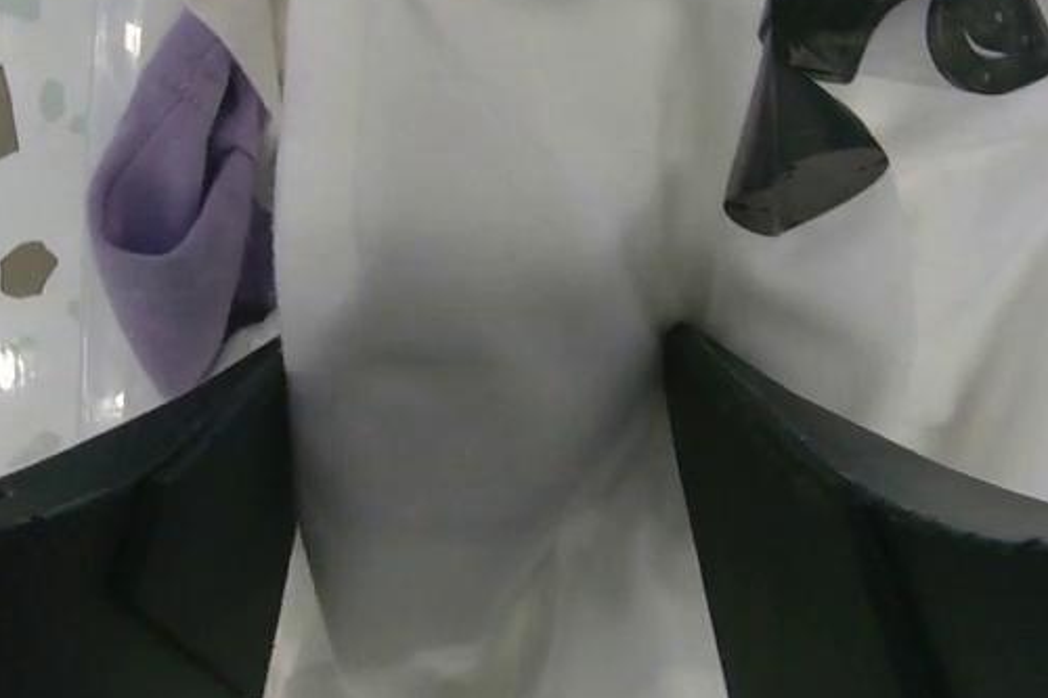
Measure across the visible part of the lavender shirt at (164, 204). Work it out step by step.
Actual size ≈ 2.8 cm
Edge pixels: (88, 208), (253, 201)
Size in pixels = √((253 - 88)² + (208 - 201)²) = 165 px
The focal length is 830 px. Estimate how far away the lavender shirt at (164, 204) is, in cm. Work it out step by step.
Depth = focal length · actual size / size in pixels = 830 · 2.8 / 165 = 14.1 cm
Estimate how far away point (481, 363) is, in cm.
13.1
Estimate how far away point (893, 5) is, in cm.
13.4
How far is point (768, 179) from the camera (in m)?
0.128
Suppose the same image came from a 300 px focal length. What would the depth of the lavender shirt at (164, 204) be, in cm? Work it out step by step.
Depth = focal length · actual size / size in pixels = 300 · 2.8 / 165 = 5.1 cm
